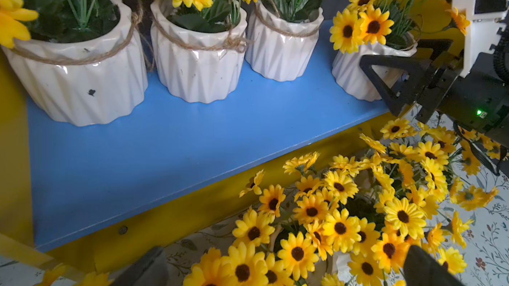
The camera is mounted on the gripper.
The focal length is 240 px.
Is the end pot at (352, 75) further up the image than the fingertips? Yes.
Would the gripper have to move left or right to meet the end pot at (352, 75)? Right!
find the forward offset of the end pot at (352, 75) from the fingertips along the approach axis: 25.4 cm more.
